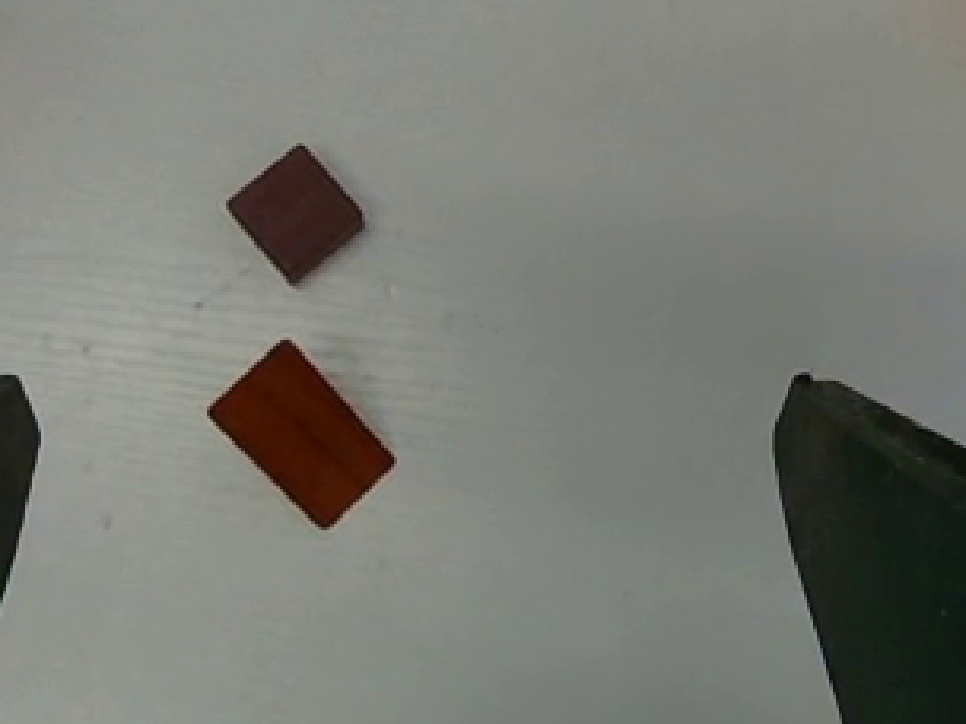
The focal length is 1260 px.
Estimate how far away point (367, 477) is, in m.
0.358
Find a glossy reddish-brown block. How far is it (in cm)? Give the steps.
Location: (290, 423)
Opposite edges: (266, 472), (340, 398)
Size in the image = √((340 − 266)² + (472 − 398)²) = 105 px
True size ≈ 2.8 cm
Distance from the camera = focal length × true size ÷ size in the image = 1260 × 2.8 ÷ 105 = 33.6 cm
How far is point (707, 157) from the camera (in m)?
0.382
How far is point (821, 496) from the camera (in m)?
0.132
